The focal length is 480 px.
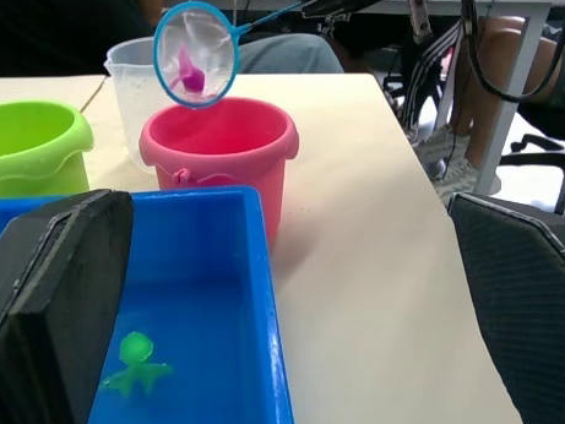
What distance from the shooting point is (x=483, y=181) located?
4.567ft

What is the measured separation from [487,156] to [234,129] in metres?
1.154

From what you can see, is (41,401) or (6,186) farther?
(6,186)

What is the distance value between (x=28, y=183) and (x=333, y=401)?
234 mm

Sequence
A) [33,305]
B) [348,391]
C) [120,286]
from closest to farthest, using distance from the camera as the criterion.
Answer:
1. [33,305]
2. [120,286]
3. [348,391]

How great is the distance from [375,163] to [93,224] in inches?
15.75

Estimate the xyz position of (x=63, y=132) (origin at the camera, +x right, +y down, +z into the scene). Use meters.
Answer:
(-0.165, -0.059, 0.356)

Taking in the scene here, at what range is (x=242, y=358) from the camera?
0.254 meters

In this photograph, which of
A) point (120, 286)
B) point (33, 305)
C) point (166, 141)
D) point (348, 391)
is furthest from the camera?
point (166, 141)

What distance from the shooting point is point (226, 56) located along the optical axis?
13.54 inches

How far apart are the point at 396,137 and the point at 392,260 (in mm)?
183

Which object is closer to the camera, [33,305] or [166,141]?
[33,305]

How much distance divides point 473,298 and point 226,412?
171 millimetres

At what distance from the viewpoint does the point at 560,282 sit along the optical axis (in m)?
0.067

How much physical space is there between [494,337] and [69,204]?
75 mm

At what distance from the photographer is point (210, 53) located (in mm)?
344

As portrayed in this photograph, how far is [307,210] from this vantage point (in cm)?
40.1

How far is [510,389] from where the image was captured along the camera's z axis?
7.8 centimetres

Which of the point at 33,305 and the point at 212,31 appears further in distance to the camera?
the point at 212,31

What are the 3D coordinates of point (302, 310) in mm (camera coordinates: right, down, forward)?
(12, 63, 306)

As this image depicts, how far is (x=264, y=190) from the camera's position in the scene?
0.319 metres

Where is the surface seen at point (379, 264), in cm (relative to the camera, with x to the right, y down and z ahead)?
(6.9, 3.8, 34.6)

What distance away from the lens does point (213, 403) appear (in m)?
0.230
